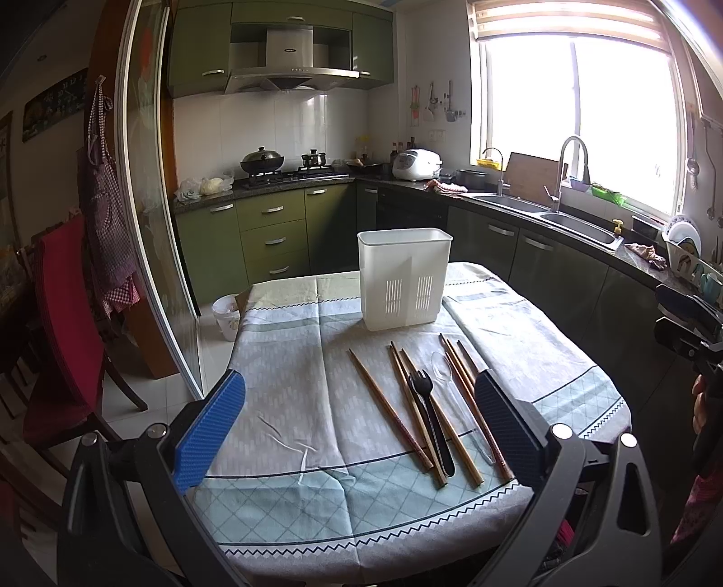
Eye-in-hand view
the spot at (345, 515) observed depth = 210 mm
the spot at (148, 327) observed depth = 1067 mm
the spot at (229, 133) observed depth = 1705 mm
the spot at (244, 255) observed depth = 1715 mm
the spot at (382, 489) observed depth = 234 mm
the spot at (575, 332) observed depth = 818 mm
